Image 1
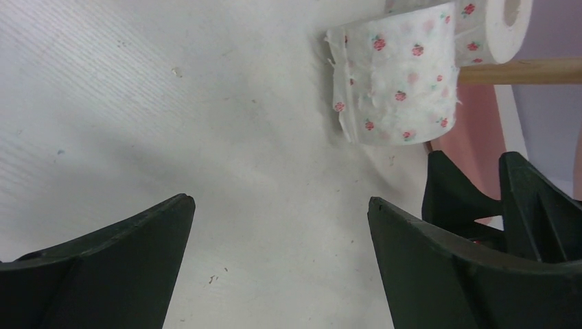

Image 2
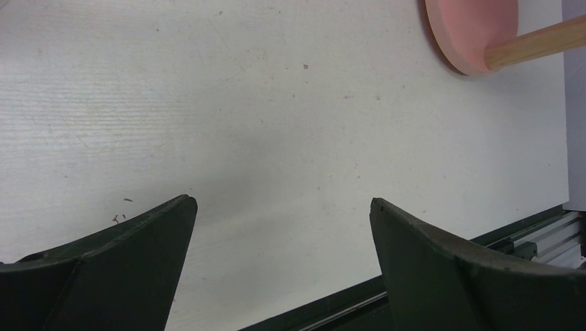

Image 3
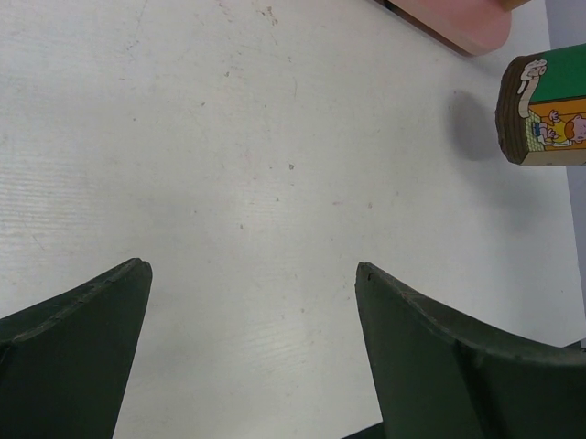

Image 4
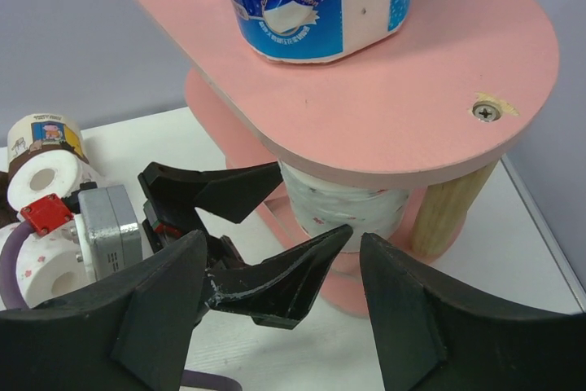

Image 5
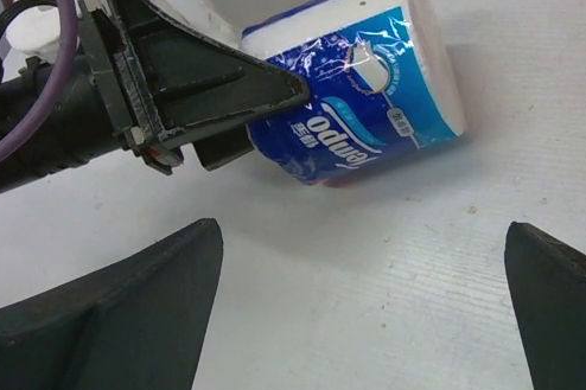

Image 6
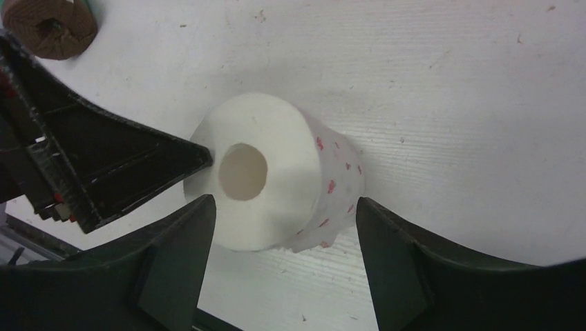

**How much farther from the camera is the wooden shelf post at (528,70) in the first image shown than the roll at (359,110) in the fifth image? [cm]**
7.2 cm

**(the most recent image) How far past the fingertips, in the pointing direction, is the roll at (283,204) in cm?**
1.8 cm

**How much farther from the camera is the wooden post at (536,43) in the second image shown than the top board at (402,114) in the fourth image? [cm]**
14.7 cm

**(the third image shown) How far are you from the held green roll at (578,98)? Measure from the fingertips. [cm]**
36.1 cm

